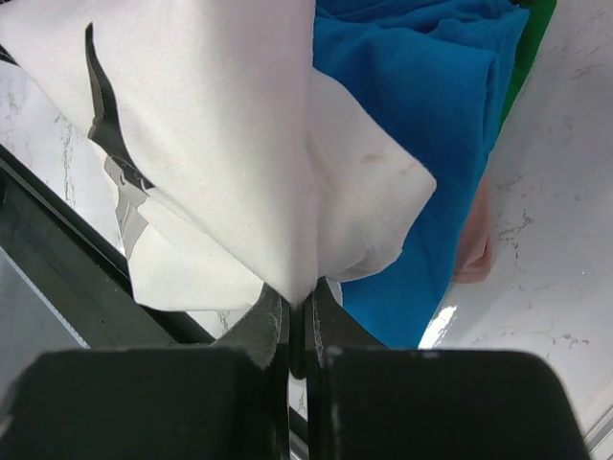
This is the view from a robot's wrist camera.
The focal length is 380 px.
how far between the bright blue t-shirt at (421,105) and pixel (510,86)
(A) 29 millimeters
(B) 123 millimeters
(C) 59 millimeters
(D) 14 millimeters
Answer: B
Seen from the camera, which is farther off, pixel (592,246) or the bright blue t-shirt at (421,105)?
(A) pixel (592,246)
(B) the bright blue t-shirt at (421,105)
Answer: A
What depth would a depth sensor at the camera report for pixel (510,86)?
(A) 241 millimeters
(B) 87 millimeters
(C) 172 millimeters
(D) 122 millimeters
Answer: A
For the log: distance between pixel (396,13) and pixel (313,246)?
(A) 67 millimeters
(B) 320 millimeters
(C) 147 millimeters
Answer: C
